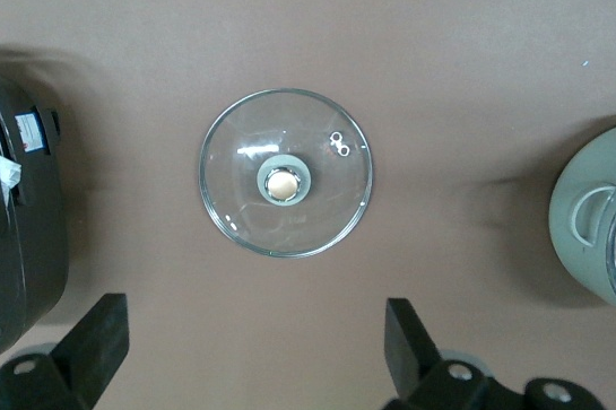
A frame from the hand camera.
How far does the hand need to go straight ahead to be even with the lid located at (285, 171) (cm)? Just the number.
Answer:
39.1
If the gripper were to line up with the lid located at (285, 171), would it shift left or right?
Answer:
right
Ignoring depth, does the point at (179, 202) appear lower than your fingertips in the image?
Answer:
no
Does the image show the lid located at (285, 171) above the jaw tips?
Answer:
yes
